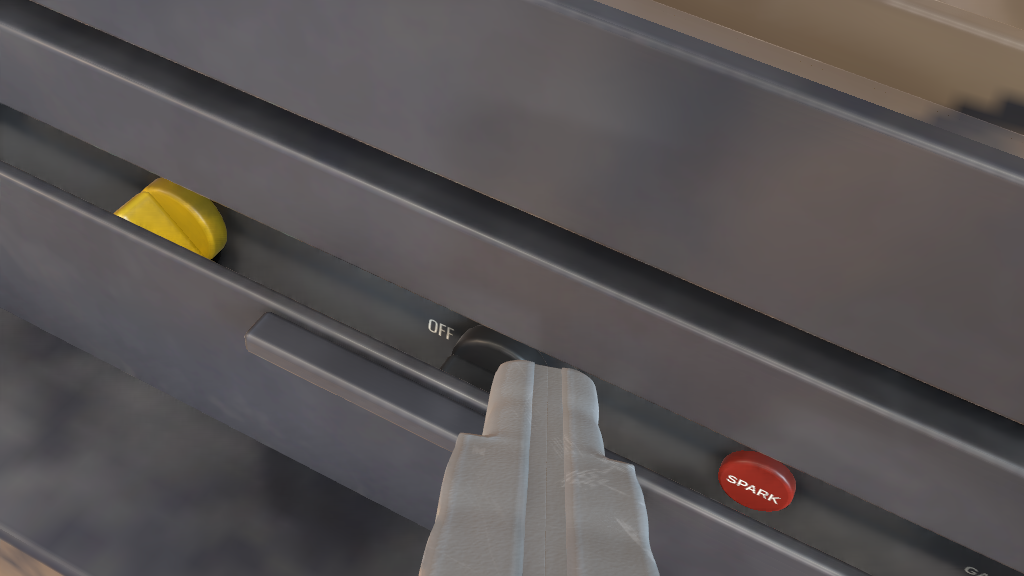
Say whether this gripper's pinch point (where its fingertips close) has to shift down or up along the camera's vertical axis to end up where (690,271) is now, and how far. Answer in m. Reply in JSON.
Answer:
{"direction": "up", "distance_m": 0.032}

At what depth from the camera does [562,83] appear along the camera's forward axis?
7.53 inches

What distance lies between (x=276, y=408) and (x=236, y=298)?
0.163 feet

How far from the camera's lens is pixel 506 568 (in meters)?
0.12

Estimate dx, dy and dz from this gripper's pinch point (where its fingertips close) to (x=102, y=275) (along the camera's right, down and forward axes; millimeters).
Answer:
(-138, -32, 98)

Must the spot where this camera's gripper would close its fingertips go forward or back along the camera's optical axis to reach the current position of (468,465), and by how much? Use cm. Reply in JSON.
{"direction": "back", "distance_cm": 6.0}

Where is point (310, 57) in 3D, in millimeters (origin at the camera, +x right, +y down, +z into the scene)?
(-47, -54, 218)

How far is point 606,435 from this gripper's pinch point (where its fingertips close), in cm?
12.0

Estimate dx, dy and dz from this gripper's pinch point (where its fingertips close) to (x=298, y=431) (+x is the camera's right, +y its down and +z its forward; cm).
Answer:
(-7.7, 2.0, 10.7)

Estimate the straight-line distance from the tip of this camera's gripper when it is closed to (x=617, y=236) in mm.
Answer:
44

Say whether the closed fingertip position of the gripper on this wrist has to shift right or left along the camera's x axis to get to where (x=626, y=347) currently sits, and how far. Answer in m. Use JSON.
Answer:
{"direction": "right", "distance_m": 0.023}

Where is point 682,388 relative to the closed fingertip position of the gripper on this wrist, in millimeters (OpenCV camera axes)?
(37, -3, 28)

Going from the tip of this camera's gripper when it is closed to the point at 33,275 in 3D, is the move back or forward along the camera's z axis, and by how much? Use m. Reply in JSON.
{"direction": "forward", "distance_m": 0.120}

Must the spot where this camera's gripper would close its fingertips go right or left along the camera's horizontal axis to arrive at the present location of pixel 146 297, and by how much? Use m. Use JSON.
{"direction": "left", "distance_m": 0.123}

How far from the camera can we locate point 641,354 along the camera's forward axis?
0.764 ft

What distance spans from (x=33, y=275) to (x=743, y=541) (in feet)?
0.82

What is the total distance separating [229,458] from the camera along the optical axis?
343 mm

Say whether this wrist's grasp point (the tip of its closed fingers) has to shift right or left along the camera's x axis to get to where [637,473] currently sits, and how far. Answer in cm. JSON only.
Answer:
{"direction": "right", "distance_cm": 2.8}

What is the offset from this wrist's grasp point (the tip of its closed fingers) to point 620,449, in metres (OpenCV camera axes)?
(0.032, 0.027, 0.116)
